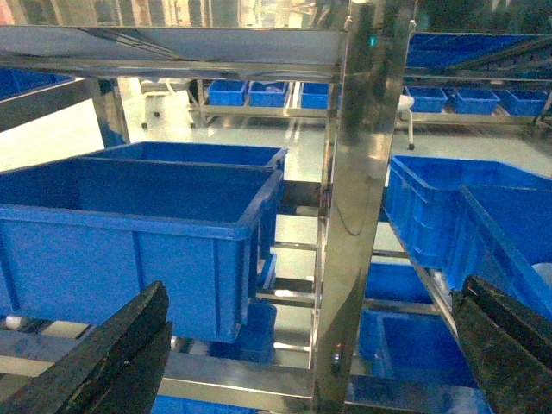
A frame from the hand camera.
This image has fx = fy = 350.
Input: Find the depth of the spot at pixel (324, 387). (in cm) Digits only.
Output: 38.3
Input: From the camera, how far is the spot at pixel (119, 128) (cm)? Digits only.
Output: 107.1
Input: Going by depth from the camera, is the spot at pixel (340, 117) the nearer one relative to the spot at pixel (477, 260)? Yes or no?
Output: yes
